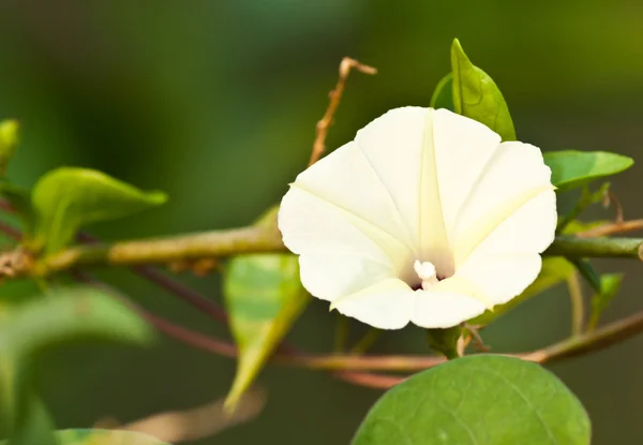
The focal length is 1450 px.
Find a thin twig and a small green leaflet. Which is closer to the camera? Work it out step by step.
Thin twig: at (334, 104), depth ≈ 33.0 cm
Small green leaflet: at (260, 310), depth ≈ 37.9 cm
Depths: 33.0 < 37.9
Closer: thin twig
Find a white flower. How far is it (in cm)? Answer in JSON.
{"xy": [420, 221], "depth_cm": 28.4}
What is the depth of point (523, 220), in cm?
27.0
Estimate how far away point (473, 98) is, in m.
0.287
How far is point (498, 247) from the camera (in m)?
0.272
